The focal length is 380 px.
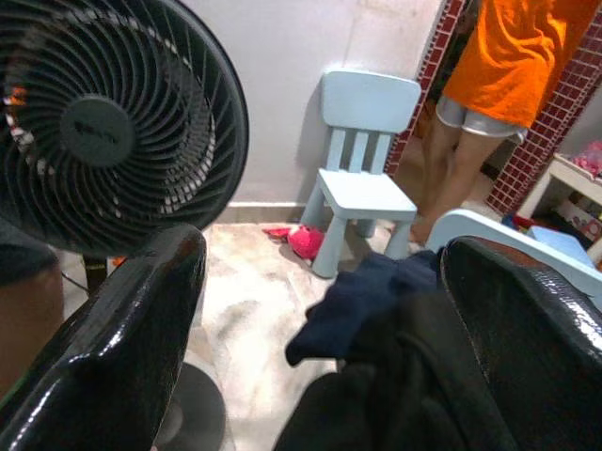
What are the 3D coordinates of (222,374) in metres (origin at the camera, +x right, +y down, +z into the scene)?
(-0.207, 0.382, 0.972)

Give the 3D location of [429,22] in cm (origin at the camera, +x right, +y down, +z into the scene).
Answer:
(42.9, -69.3, 129.9)

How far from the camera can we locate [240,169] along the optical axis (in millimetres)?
374

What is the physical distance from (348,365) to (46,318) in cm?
43.2

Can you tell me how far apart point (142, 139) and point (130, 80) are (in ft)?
0.167

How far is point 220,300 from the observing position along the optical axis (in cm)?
117.0

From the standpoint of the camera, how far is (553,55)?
3.982ft

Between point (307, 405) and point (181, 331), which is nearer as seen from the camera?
point (181, 331)

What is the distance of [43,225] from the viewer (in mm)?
364

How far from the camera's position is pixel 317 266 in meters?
1.350

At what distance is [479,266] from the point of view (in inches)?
3.39

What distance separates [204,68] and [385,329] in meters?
0.265

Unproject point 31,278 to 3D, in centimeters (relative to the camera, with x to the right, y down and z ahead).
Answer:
(-33.1, 6.6, 46.3)

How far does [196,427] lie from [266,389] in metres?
0.195

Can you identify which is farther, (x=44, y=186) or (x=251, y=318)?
(x=251, y=318)

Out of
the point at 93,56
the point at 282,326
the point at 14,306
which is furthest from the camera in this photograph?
the point at 282,326

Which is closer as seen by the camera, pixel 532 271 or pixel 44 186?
pixel 532 271

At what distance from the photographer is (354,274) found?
42.7 centimetres

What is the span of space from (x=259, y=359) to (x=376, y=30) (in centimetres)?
108.9

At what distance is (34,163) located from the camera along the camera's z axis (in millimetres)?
344

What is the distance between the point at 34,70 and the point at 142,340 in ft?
1.172

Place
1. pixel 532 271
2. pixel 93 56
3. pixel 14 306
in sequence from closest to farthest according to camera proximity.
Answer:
pixel 532 271 < pixel 93 56 < pixel 14 306

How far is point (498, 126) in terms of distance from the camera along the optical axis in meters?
1.335
